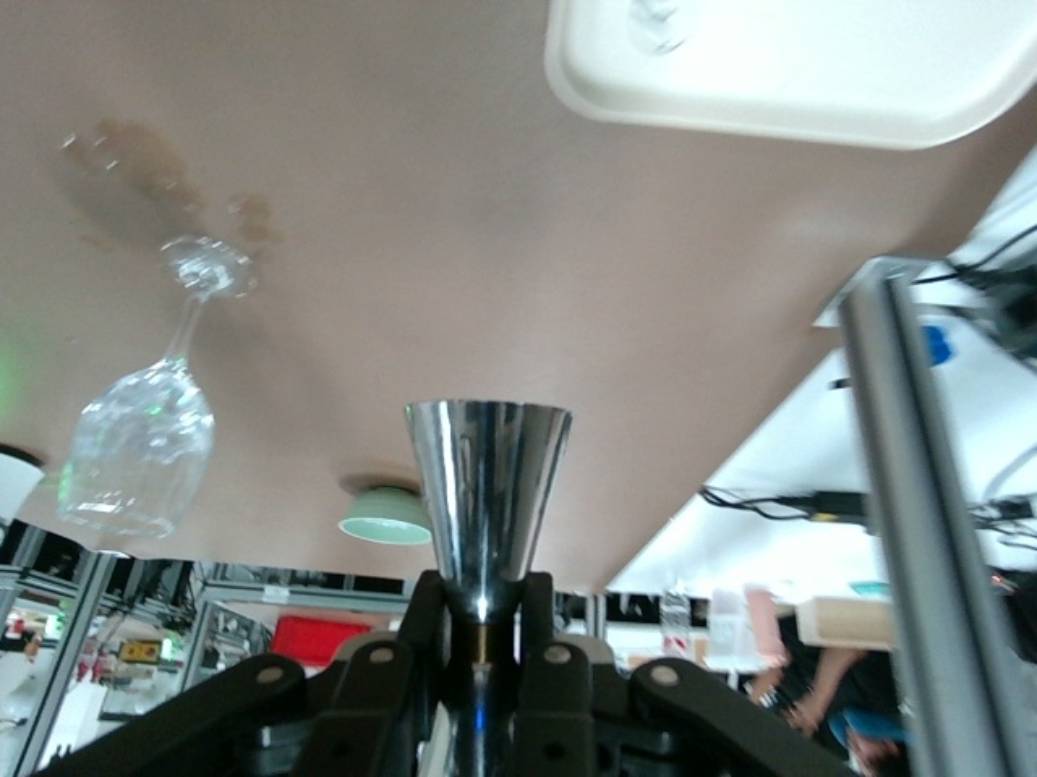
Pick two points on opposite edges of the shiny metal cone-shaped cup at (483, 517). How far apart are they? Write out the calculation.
True size ≈ 4.9 cm
Endpoints: (479, 623), (489, 402)
Size in the image = √((489 - 479)² + (623 - 402)²) = 221 px
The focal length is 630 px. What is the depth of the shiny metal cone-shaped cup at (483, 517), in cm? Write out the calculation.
Depth = focal length · true size / size in the image = 630 · 4.9 / 221 = 14.0 cm
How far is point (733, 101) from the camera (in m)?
0.315
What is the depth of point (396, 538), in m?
0.950
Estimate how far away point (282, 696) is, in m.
0.108
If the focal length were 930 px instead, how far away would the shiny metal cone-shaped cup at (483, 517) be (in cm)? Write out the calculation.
Depth = focal length · true size / size in the image = 930 · 4.9 / 221 = 20.6 cm
